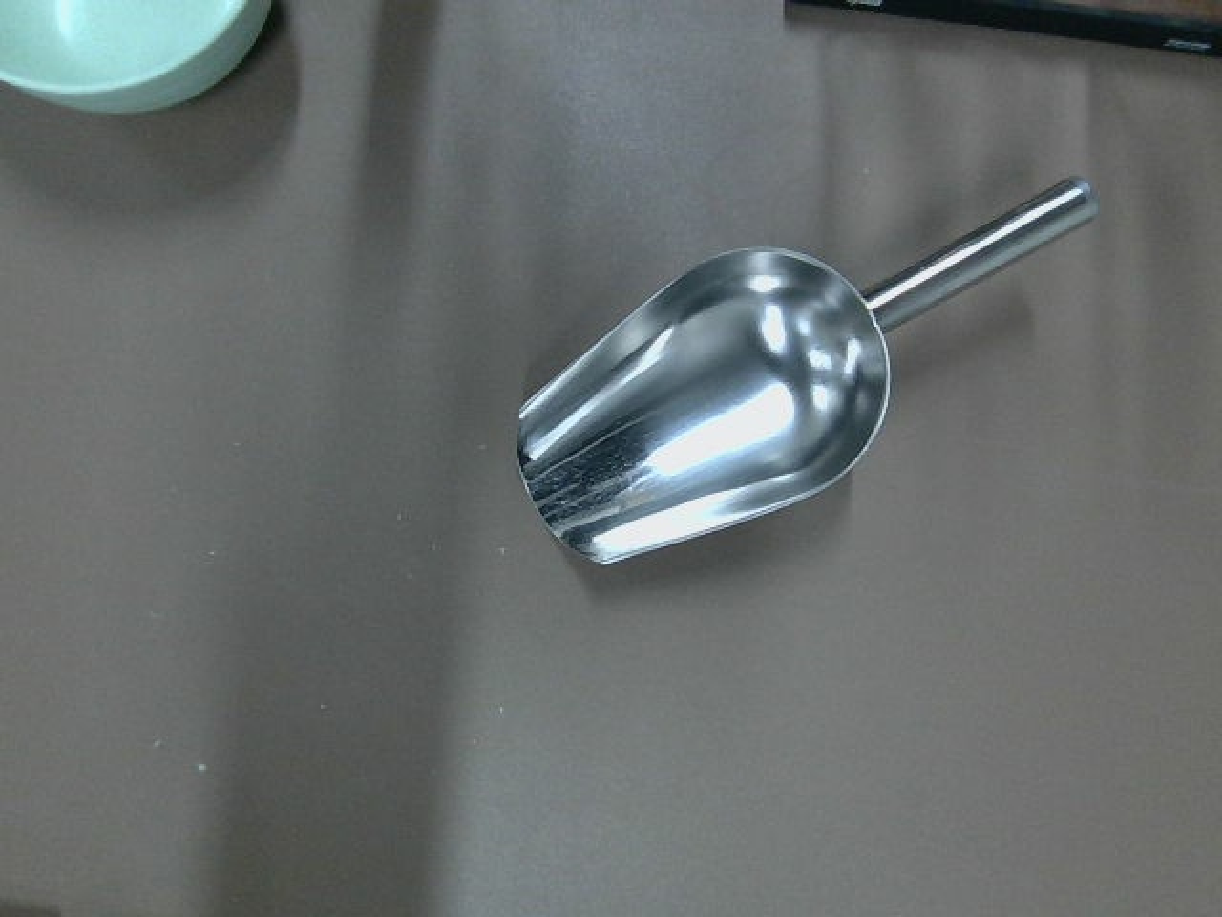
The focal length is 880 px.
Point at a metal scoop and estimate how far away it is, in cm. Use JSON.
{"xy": [707, 411], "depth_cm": 34.2}
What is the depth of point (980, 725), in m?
0.36
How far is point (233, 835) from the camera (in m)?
0.34
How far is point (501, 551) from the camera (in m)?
0.36
